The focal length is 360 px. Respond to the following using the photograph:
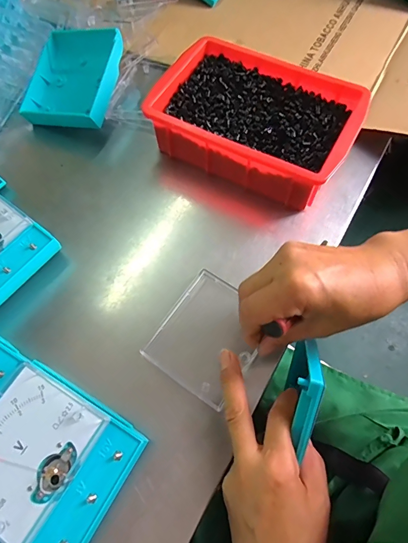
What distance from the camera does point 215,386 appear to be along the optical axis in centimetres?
30.2

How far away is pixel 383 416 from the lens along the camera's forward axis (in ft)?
1.350

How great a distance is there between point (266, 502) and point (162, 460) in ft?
0.287

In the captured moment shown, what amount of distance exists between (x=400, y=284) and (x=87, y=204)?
30.9 cm

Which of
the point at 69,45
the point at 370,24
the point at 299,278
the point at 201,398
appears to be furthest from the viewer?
the point at 370,24

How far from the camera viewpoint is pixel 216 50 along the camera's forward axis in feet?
1.330

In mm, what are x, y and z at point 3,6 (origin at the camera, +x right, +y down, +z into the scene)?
(-260, -344, 466)

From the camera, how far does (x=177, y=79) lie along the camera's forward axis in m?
0.389

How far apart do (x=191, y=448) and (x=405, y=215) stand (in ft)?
4.820

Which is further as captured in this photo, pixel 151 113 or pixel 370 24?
pixel 370 24

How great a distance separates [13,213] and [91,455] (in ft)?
0.749

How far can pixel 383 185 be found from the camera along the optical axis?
1.396 meters

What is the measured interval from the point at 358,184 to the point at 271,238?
12.4 centimetres

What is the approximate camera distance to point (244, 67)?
0.400 meters

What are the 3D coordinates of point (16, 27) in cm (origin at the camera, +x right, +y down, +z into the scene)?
(-25.3, -33.0, 48.5)

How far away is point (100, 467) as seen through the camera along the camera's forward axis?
9.99 inches

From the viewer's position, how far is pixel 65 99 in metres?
0.432

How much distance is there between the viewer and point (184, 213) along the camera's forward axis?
374 mm

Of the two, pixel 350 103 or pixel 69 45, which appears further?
pixel 69 45

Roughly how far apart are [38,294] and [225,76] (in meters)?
0.305

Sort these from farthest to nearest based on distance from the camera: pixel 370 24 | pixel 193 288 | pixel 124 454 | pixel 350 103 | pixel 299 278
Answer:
pixel 370 24, pixel 350 103, pixel 193 288, pixel 124 454, pixel 299 278

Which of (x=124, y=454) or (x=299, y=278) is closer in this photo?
(x=299, y=278)

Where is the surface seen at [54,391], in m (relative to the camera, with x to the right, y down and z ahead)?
(-0.114, 0.091, 0.273)
